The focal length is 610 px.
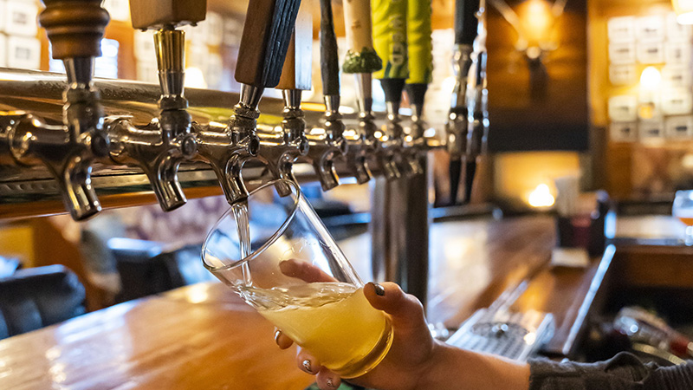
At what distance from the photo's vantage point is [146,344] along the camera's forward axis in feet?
3.82

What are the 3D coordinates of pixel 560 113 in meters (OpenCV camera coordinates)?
(2.37, -0.90, 6.71)

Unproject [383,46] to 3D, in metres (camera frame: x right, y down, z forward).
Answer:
(0.05, -0.22, 0.90)

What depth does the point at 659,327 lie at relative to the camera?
7.58 feet

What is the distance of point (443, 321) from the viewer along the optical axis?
1.55 meters

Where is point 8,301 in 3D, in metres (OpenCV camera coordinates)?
(-1.09, 0.34, 1.95)

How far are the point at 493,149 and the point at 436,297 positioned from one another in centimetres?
572

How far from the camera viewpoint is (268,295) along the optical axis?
2.11ft

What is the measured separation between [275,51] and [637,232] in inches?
149

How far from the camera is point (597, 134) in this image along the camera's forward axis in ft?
25.1

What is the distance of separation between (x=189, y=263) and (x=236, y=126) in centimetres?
223

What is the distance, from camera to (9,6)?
14.3 ft

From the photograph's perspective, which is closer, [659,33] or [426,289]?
[426,289]

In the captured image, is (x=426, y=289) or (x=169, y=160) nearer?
(x=169, y=160)

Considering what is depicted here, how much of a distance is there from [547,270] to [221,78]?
4.15m

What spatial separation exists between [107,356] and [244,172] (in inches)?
20.4

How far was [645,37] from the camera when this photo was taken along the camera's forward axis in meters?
7.43

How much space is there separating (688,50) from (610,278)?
17.7 ft

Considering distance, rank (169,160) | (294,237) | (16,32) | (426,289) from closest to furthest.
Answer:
(169,160), (294,237), (426,289), (16,32)

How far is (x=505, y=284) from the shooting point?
2107 mm

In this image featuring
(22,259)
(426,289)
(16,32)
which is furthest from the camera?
(22,259)

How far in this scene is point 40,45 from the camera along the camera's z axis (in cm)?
358

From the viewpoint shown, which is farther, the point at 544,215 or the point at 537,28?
the point at 537,28
